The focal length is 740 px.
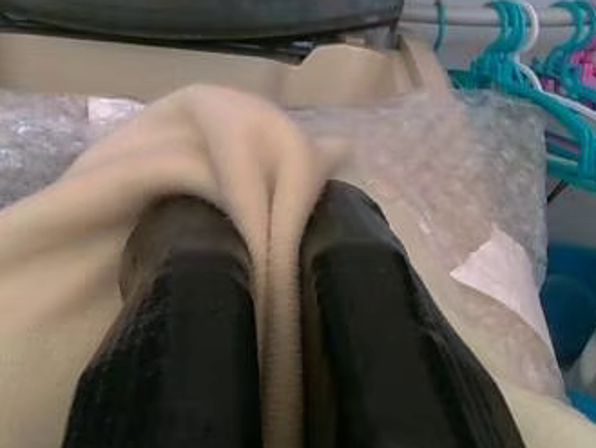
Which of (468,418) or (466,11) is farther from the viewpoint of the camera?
(466,11)

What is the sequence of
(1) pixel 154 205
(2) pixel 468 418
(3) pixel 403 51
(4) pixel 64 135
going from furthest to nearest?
(3) pixel 403 51 → (4) pixel 64 135 → (1) pixel 154 205 → (2) pixel 468 418

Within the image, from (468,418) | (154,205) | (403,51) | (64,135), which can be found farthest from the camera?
(403,51)

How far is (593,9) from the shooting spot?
624 millimetres

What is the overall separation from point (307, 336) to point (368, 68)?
0.507 m

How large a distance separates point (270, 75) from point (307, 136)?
50.3cm

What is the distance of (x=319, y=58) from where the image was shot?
0.571 m

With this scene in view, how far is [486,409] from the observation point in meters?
0.066

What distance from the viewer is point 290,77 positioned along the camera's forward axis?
1.904ft

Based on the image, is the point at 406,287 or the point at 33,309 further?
the point at 33,309

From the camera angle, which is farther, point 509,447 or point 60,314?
point 60,314

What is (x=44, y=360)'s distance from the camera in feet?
0.313

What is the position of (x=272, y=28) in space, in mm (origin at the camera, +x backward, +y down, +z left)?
(-585, -157, 21)

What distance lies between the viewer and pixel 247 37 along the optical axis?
589mm

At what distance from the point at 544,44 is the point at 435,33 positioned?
0.285 ft

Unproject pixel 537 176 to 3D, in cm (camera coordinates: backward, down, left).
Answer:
(-35.5, -2.2, -10.8)

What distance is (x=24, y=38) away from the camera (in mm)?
600

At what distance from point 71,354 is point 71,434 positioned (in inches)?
1.41

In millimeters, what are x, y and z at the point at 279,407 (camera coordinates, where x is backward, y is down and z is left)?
(-72, 17, 2)

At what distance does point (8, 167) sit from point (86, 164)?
223 millimetres

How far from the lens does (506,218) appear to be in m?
0.326

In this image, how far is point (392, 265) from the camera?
7.5 centimetres

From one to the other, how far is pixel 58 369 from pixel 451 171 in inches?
10.31
